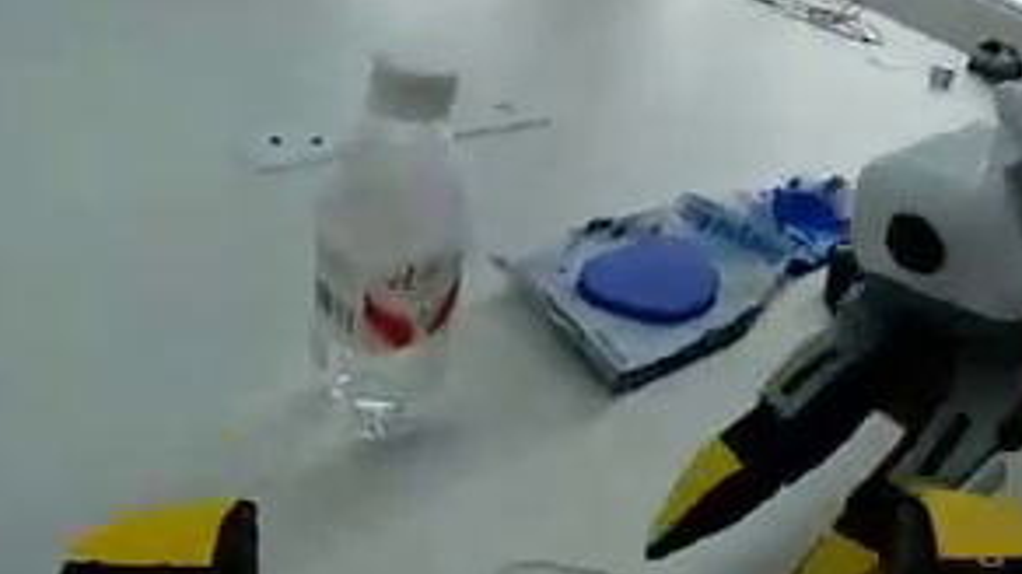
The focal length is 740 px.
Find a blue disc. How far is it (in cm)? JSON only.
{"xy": [663, 278], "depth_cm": 47.4}
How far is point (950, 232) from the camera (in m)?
0.209
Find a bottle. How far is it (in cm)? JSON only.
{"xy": [390, 215], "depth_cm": 26.2}
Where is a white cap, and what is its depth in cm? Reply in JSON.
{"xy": [404, 92], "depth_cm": 25.1}
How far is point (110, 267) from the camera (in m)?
0.357
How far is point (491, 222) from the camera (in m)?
0.504
